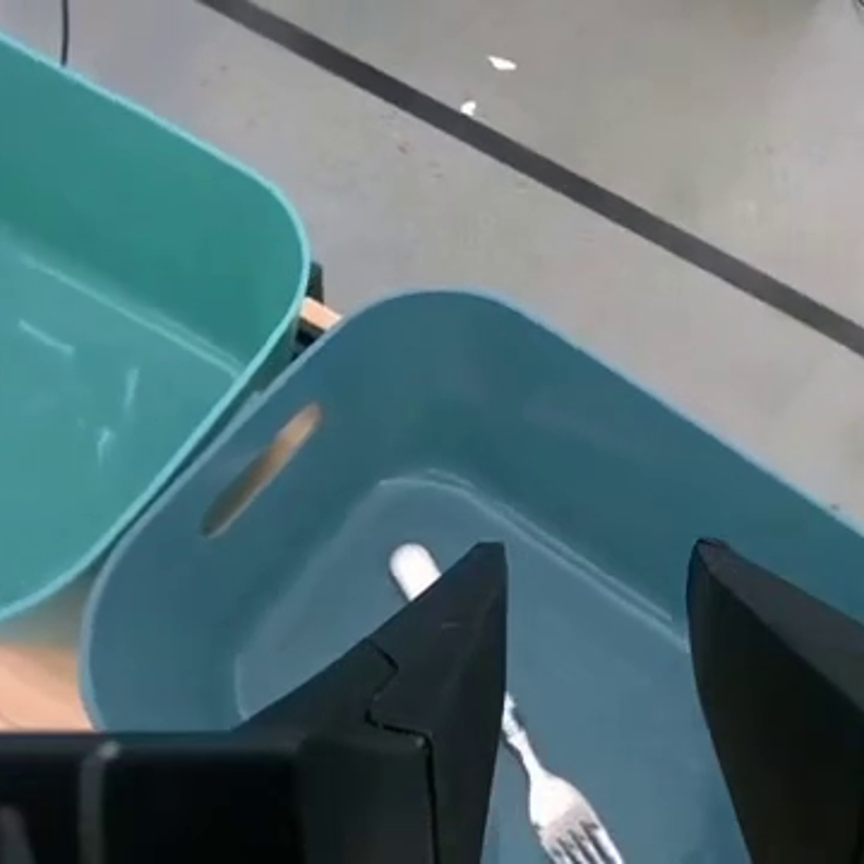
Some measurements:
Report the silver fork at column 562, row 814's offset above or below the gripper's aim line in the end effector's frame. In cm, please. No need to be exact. down: 20 centimetres
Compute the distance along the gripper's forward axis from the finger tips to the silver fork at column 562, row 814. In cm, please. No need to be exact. 14 centimetres
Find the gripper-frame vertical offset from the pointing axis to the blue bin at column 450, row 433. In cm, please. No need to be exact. down: 6 centimetres
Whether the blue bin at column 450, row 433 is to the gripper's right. no
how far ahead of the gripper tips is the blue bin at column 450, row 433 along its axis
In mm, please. 222 millimetres
